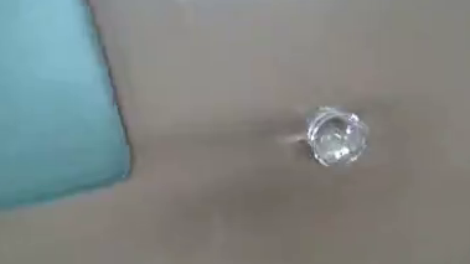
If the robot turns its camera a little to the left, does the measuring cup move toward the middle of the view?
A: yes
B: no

B: no

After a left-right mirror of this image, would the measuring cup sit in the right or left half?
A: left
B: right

A: left

